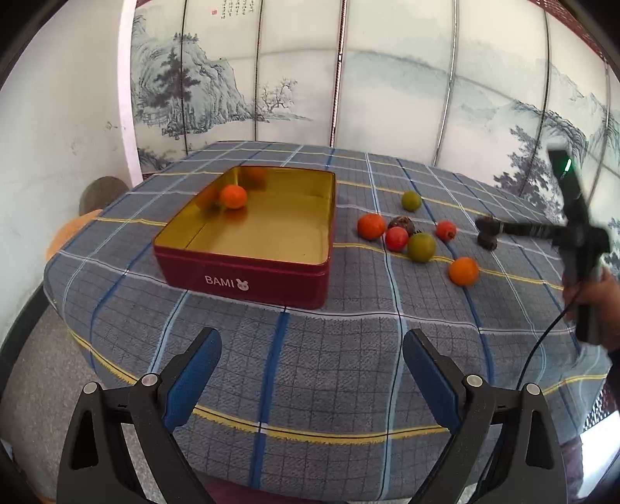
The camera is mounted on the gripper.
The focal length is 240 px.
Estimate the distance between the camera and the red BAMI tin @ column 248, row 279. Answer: 20.0 cm
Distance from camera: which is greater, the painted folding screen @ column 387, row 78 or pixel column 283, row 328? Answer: the painted folding screen @ column 387, row 78
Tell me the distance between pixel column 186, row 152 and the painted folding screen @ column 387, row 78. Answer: 126.7 cm
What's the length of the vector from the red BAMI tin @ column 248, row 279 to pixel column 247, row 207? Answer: 19.3 cm
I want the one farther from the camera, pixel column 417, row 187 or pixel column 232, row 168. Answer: pixel column 417, row 187
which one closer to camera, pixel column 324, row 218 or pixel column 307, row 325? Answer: pixel column 307, row 325
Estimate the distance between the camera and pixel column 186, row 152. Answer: 129.7 cm
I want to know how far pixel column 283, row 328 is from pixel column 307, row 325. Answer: 2.1 cm
